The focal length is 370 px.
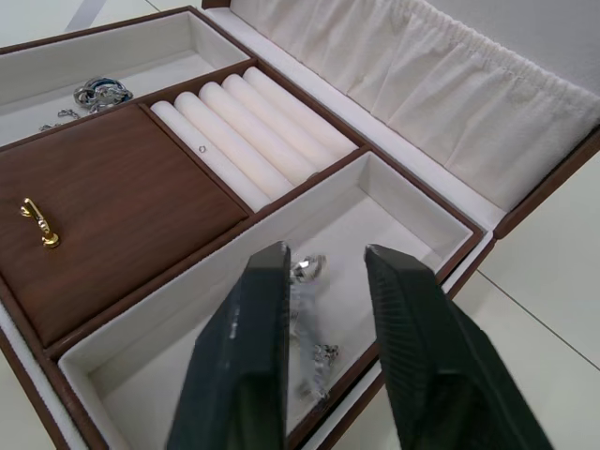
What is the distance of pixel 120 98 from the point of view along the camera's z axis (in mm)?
190

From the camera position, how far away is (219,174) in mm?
149

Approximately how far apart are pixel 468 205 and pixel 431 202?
0.018 metres

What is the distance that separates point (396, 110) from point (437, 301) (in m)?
0.145

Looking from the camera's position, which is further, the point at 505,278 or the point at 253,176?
the point at 505,278

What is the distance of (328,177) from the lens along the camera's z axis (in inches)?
6.29

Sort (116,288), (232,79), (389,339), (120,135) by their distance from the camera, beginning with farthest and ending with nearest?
(232,79) > (120,135) > (116,288) > (389,339)

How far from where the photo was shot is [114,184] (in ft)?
0.428

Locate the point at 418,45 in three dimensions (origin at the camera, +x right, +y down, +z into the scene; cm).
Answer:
(5.7, -8.5, 17.5)

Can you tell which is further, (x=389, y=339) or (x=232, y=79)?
(x=232, y=79)

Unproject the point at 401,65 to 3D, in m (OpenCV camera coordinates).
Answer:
(0.051, -0.079, 0.184)

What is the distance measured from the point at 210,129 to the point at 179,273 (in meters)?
0.073

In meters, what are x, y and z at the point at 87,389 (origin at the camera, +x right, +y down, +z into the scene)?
(-0.064, 0.050, 0.108)

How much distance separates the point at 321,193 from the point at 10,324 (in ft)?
0.384

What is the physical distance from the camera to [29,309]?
0.348 ft

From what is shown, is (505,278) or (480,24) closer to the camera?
(480,24)

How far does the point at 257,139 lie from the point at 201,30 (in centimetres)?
10.4

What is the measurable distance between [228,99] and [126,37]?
7.8 cm

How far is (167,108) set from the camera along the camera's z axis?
0.544 feet

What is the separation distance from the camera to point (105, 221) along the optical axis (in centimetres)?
12.3

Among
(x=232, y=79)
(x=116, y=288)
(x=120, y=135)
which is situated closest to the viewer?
(x=116, y=288)

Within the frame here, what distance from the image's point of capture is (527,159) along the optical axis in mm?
163

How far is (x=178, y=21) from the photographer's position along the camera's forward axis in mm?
215
